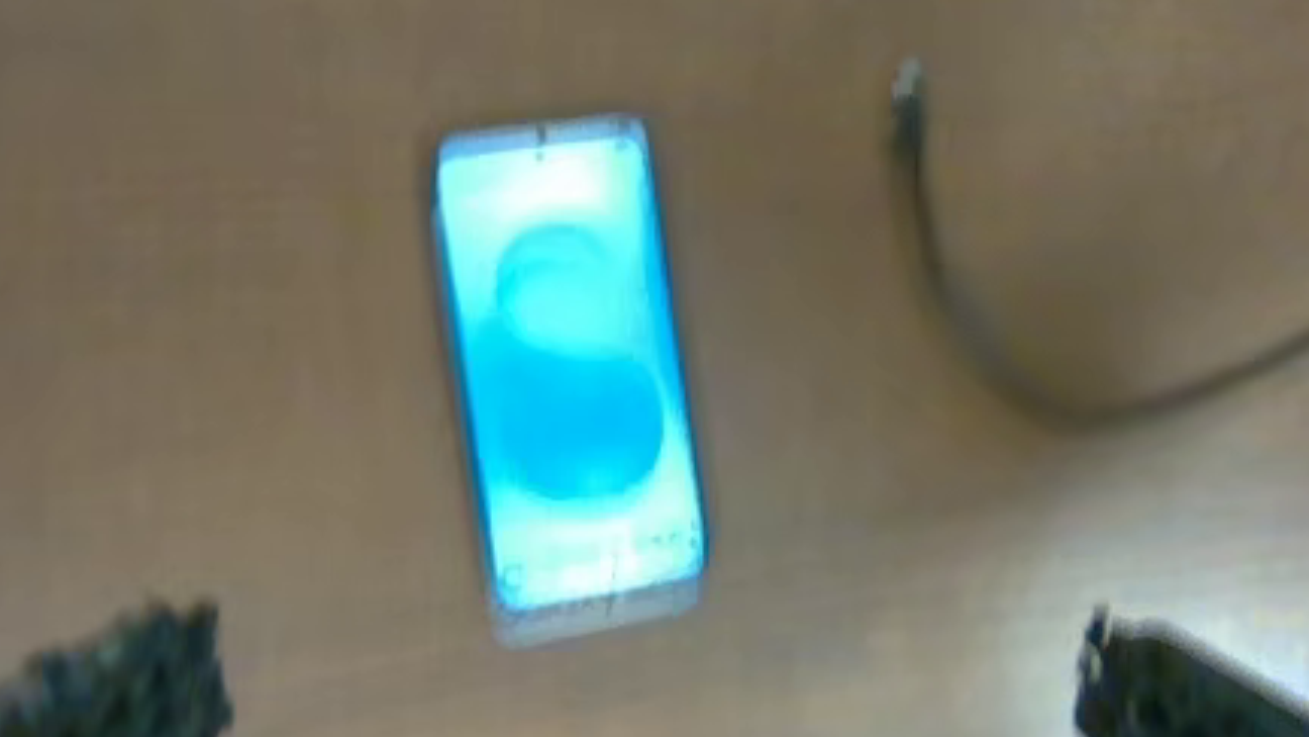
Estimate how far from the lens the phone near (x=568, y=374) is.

It's 34.5 centimetres away.

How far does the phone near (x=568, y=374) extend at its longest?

I'd guess 18.0 centimetres.

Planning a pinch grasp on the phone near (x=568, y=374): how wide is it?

7.9 centimetres wide.

